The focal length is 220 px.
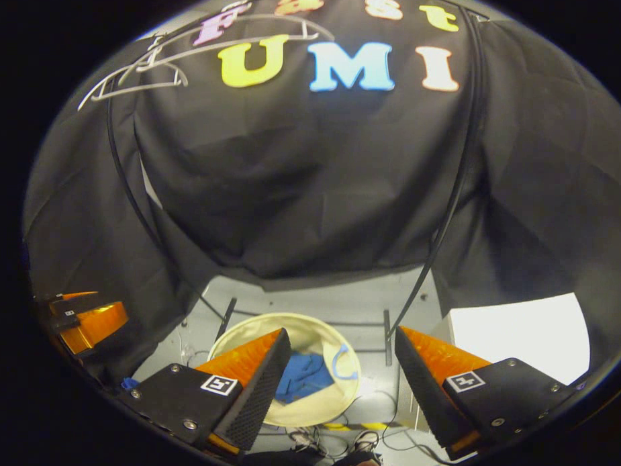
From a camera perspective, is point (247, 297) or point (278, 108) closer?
point (278, 108)

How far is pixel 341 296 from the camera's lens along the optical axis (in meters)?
1.089

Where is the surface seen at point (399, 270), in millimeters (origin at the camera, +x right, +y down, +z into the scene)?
(526, 253, 1181)

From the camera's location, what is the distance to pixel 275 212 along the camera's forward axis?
3.175ft

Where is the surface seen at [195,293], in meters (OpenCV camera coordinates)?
(-0.666, 0.376, 1.044)

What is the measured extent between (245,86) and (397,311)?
1382 millimetres

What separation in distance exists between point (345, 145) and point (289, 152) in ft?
0.744

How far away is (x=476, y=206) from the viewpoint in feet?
2.630

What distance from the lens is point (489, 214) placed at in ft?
2.351

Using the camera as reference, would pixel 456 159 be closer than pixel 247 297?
Yes

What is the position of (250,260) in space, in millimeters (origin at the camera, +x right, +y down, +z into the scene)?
(-327, 166, 1112)

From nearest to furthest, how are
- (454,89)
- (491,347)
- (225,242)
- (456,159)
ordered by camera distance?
(491,347) < (454,89) < (456,159) < (225,242)

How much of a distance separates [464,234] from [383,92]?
888 millimetres

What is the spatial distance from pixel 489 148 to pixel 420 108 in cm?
35.9

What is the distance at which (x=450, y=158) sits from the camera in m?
0.769

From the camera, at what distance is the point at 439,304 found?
3.163 feet

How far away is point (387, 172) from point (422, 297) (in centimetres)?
78.4

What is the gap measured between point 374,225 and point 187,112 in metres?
1.052

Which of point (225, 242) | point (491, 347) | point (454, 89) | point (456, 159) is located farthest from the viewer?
point (225, 242)

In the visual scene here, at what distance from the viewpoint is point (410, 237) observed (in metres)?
1.050

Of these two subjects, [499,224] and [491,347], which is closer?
[491,347]

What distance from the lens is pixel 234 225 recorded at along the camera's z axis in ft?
3.268

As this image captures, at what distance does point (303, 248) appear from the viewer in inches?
40.23
